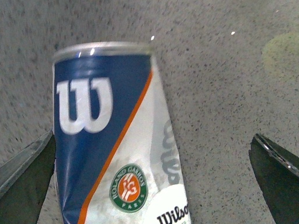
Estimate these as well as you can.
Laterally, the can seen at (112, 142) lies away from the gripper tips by 2 cm left.
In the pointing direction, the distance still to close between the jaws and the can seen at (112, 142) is 2 cm.
